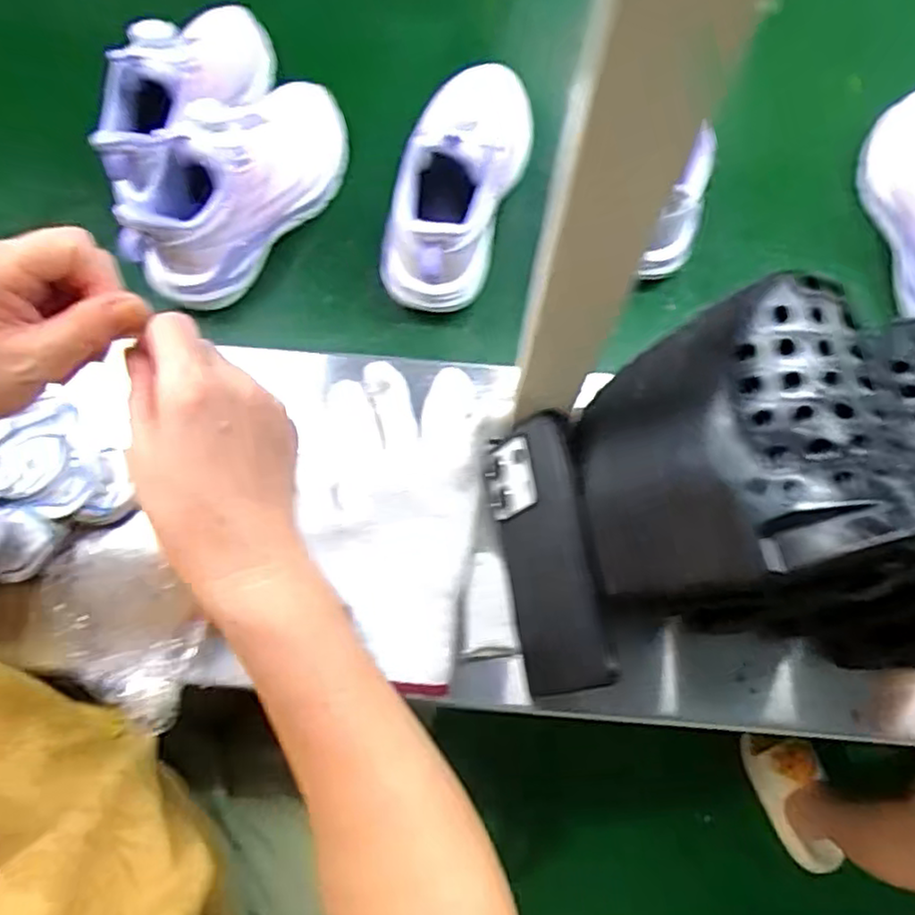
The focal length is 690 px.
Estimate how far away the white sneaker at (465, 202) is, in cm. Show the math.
Opposite edges: (501, 63), (413, 310)
Physical size across the view ≈ 19.8 cm
Apparent size = √((501 − 413)² + (310 − 63)²) = 262 px
Depth = focal length × physical size ÷ apparent size = 690 × 19.8 ÷ 262 = 52.1 cm
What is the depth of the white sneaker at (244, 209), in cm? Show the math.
Opposite edges: (324, 87), (145, 279)
Physical size across the view ≈ 19.7 cm
Apparent size = √((324 − 145)² + (279 − 87)²) = 262 px
Depth = focal length × physical size ÷ apparent size = 690 × 19.7 ÷ 262 = 51.9 cm
